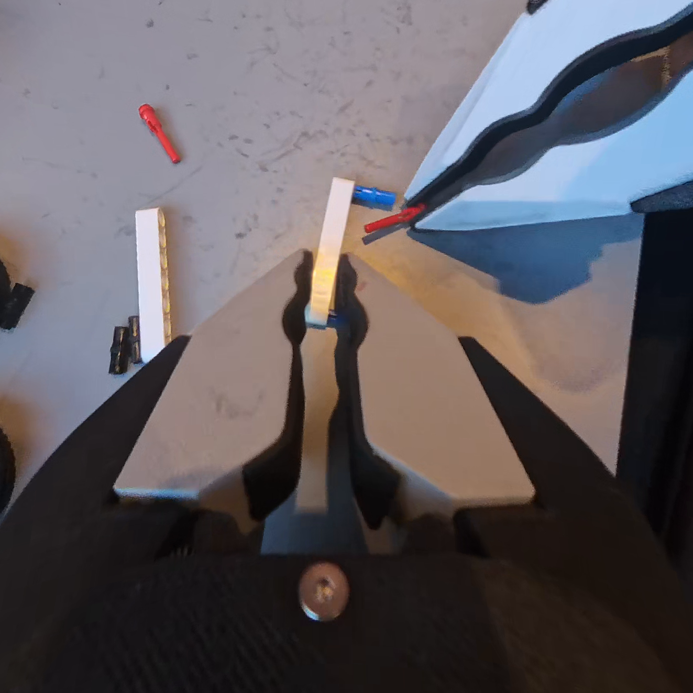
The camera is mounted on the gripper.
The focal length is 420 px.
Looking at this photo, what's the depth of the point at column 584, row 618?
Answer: ~2.1in
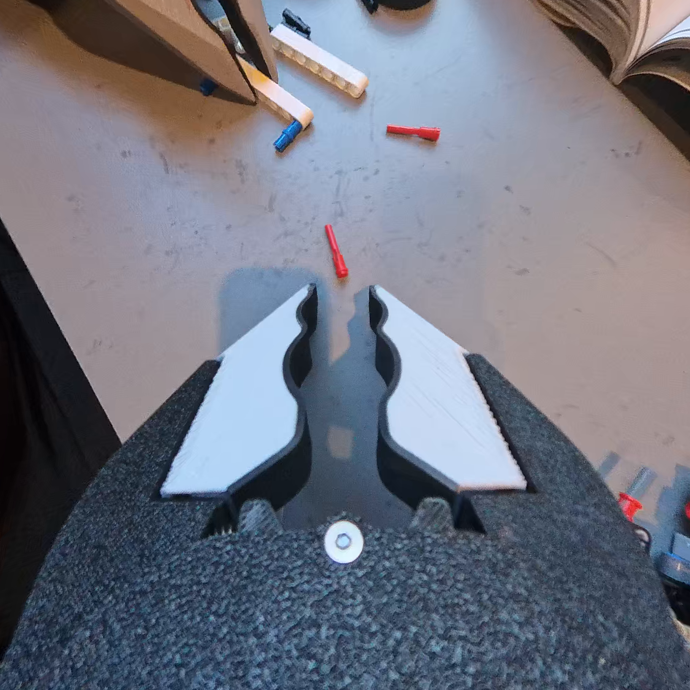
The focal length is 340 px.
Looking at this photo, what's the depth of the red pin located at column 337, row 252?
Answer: ~6.0in
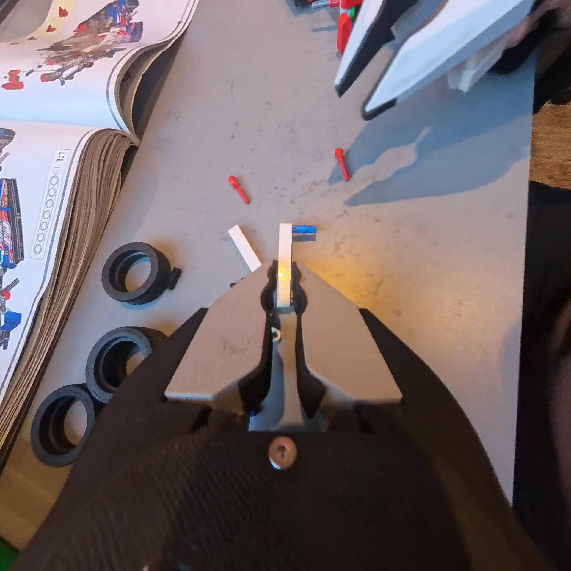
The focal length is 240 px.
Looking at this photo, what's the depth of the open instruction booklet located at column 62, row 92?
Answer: ~7.5in
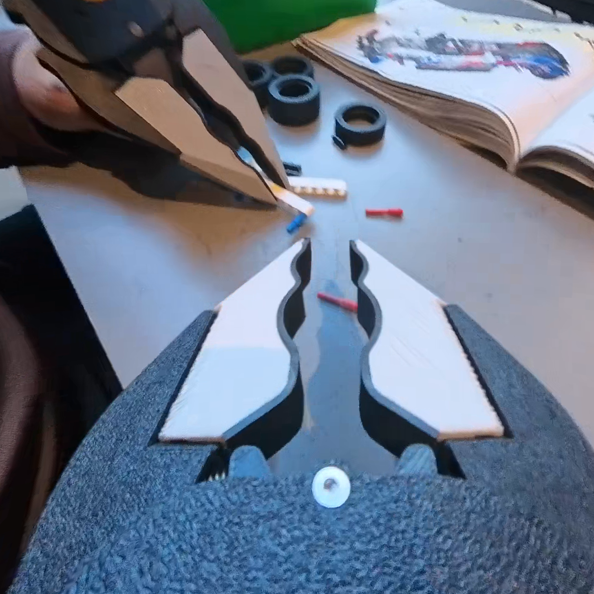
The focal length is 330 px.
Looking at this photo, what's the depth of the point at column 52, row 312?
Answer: ~13.4in
